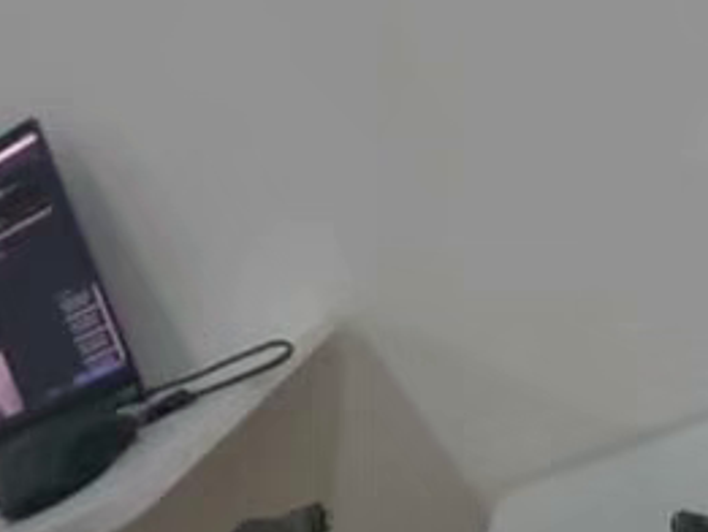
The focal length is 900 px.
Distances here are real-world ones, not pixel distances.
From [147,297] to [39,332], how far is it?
0.102m

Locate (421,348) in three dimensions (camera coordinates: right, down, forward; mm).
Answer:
(60, 71, 757)

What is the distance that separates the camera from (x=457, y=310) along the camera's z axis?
74.0 centimetres

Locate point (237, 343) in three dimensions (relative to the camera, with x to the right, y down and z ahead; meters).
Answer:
(-0.101, 0.069, 0.813)

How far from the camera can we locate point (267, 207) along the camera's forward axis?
2.546 ft

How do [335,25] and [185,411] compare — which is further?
[335,25]

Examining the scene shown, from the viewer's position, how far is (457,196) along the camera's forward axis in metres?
0.719

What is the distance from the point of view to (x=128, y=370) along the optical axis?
81.4cm

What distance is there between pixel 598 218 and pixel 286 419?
333 mm

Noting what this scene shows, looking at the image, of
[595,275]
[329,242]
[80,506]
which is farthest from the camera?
[329,242]

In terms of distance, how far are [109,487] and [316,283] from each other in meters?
0.302

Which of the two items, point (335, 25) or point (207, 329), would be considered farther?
point (207, 329)

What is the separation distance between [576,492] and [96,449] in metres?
0.358

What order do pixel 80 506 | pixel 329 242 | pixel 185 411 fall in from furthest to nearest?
1. pixel 329 242
2. pixel 185 411
3. pixel 80 506

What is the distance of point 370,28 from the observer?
2.343 ft

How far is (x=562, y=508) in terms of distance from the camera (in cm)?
66.8

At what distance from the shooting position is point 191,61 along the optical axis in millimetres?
770

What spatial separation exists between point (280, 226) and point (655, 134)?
0.318 m

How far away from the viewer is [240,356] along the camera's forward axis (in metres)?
0.707

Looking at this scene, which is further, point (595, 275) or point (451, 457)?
point (451, 457)

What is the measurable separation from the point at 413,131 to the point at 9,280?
0.396m

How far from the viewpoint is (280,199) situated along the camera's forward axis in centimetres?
77.0

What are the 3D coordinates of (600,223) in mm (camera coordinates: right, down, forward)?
(195, -33, 684)
